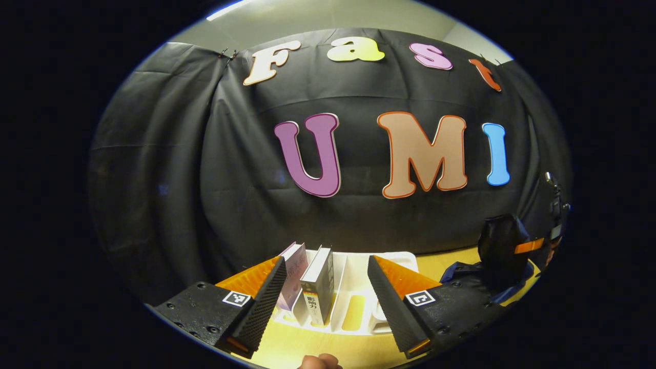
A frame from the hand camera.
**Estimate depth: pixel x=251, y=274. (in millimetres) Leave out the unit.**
99

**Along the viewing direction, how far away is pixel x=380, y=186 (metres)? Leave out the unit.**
0.536

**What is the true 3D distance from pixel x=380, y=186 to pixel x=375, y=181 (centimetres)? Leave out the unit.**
2.4

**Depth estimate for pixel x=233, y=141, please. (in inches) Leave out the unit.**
23.6

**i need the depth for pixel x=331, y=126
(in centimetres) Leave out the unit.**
40.1

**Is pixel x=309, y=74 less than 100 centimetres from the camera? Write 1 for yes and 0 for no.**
1

